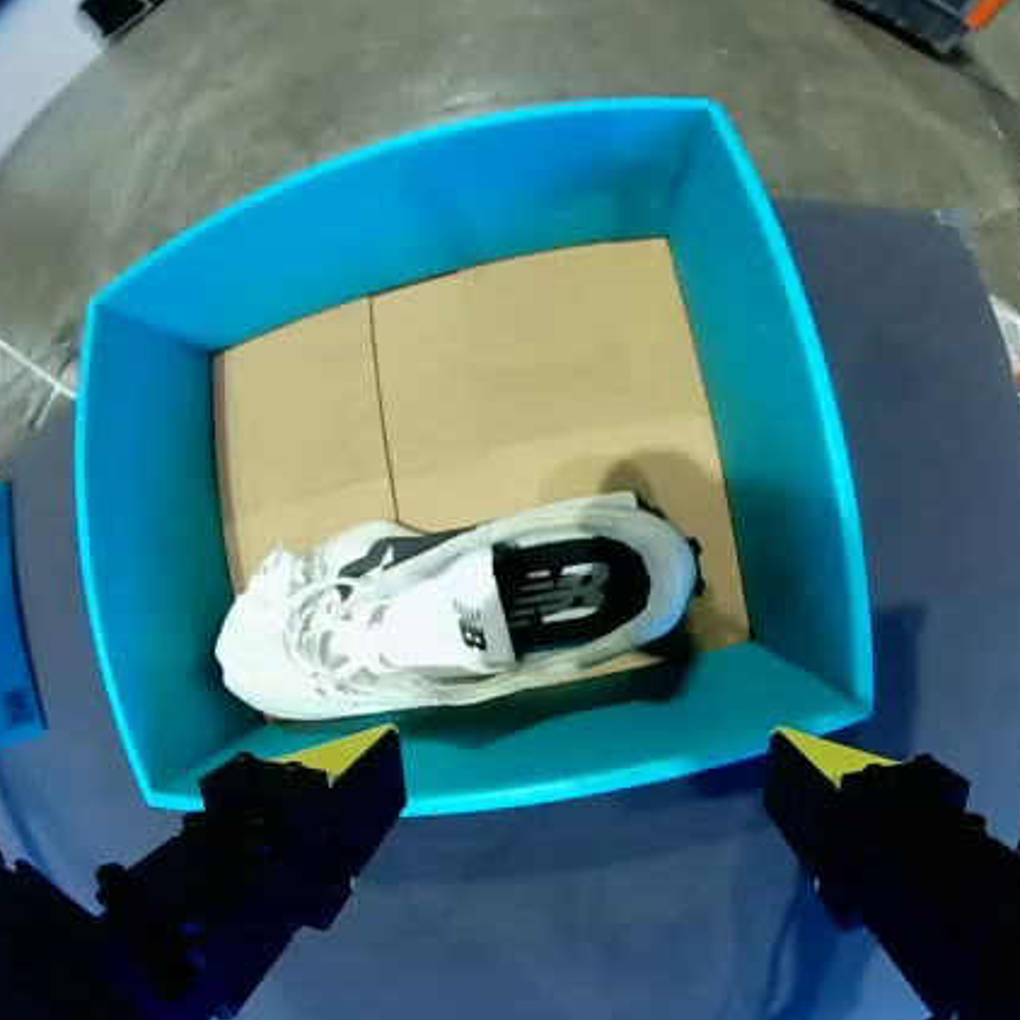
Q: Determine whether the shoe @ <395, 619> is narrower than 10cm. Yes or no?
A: Yes.
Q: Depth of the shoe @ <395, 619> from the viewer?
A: 23cm.
